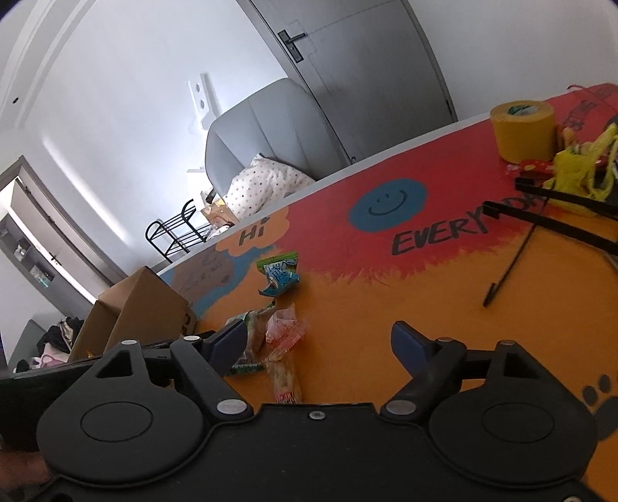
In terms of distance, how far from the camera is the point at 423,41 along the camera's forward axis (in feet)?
4.248

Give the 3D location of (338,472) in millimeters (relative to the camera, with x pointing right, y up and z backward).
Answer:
(4, -37, -39)

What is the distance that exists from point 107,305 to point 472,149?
1.814 feet

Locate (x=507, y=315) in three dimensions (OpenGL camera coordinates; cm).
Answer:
(12.9, -4.1, -16.2)

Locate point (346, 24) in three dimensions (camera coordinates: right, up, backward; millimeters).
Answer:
(172, 1347, -1279)

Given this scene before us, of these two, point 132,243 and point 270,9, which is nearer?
point 270,9

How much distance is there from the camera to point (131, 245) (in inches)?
98.48

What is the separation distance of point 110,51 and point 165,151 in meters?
0.968

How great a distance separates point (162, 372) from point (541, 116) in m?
0.351

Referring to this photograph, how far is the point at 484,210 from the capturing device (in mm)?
221

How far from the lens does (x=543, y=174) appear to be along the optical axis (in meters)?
0.207

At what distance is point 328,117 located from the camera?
1706mm

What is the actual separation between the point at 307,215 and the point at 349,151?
1.622 metres

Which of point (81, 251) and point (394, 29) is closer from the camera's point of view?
point (394, 29)

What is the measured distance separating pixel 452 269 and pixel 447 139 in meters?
0.234

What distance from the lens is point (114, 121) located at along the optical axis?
163.9 centimetres

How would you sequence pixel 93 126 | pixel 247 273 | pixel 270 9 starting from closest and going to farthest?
pixel 247 273 < pixel 270 9 < pixel 93 126

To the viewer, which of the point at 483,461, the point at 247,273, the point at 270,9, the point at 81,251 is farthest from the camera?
the point at 81,251

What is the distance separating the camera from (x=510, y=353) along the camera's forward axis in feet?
0.242

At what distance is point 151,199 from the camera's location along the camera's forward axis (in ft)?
6.988

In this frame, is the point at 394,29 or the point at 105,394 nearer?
the point at 105,394

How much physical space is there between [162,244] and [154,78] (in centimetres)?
150.1

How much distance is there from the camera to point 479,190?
25.5 centimetres
